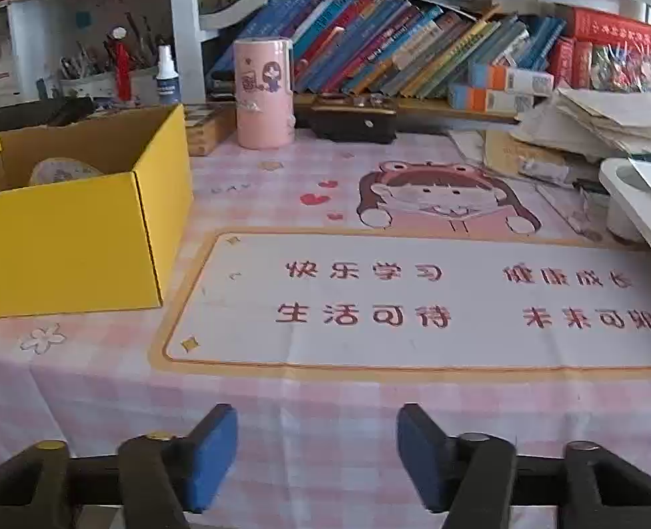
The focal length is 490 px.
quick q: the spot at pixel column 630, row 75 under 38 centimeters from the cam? no
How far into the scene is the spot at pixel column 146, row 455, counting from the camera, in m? approx. 0.081 meters
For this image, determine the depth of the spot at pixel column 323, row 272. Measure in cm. approx. 43.5 centimeters
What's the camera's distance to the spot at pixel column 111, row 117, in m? approx. 0.496 meters
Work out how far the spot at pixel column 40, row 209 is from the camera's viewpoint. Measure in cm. approx. 32.7 centimeters
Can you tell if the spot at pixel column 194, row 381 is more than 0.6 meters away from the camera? no
